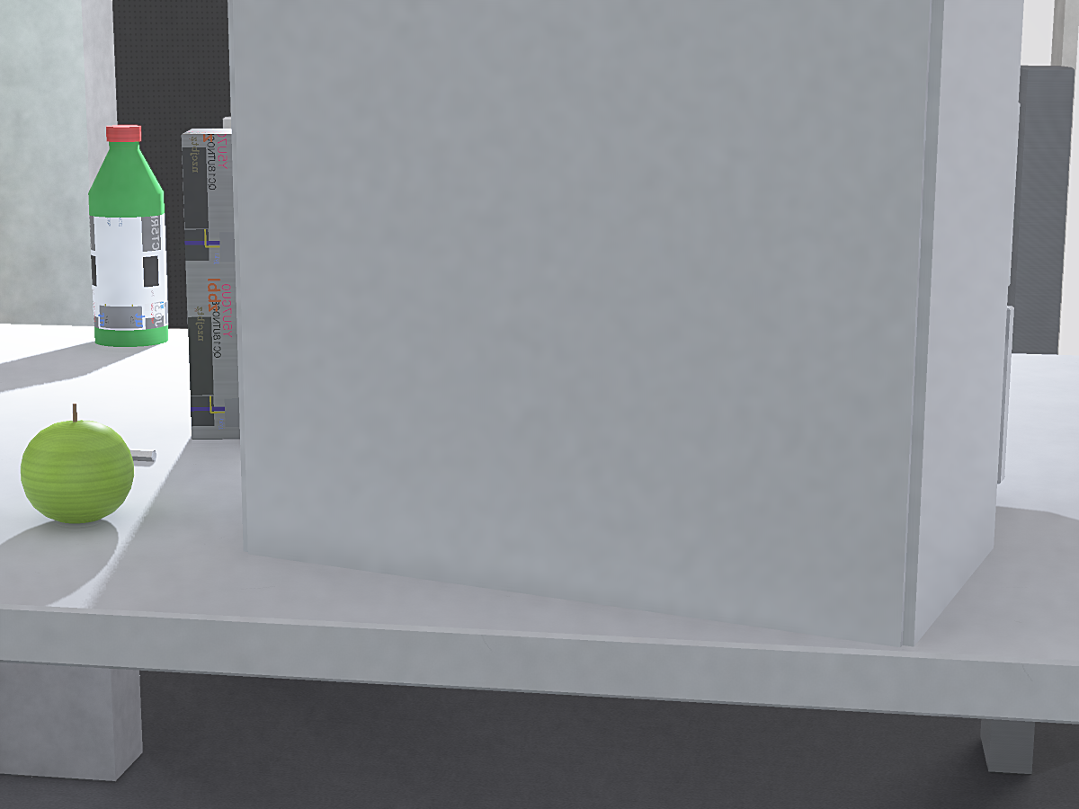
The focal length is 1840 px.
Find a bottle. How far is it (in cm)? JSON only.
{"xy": [128, 246], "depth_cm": 160.5}
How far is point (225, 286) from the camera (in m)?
1.24
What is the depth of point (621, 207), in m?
0.86
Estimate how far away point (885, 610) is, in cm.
83.7
